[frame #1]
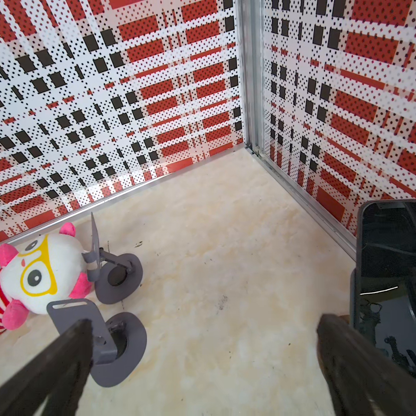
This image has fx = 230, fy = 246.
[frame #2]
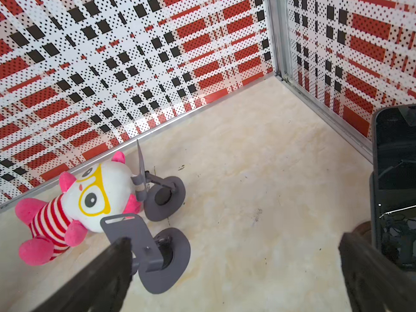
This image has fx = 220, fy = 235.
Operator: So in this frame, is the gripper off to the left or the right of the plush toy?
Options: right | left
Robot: right
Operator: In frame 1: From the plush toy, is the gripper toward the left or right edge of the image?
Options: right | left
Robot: right
